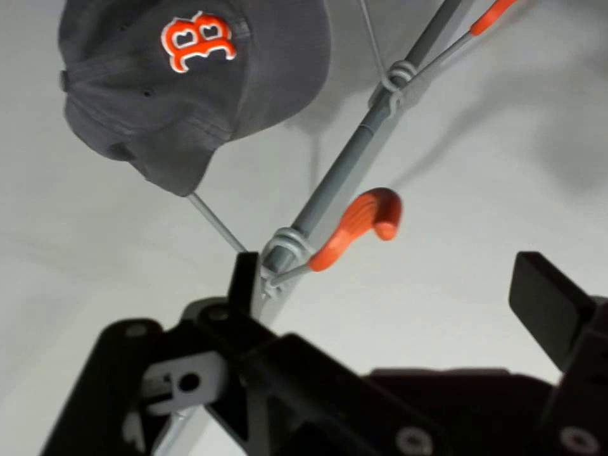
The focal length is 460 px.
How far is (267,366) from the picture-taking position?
0.090 meters

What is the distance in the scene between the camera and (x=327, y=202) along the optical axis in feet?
2.037

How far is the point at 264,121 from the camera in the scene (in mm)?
399

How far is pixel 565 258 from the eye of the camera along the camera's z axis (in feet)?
2.570

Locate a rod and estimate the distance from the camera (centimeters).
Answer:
(217,223), 43.6 centimeters

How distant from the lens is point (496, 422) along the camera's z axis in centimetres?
8.3

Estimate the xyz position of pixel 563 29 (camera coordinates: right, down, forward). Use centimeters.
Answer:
(58.1, -44.4, 104.1)

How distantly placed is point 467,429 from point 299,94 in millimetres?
351

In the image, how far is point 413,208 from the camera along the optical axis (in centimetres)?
79.8

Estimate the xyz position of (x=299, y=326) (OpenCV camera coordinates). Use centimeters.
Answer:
(-0.7, 14.8, 69.7)

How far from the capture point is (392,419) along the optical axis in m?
0.073

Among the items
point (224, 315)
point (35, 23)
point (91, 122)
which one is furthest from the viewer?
point (35, 23)

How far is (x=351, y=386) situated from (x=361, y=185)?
74.0 centimetres

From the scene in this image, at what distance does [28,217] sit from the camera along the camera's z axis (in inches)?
28.64

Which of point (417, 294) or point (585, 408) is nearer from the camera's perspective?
point (585, 408)

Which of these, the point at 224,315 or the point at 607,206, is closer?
the point at 224,315

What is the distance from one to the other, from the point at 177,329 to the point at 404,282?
65.1cm

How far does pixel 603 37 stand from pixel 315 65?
956 millimetres
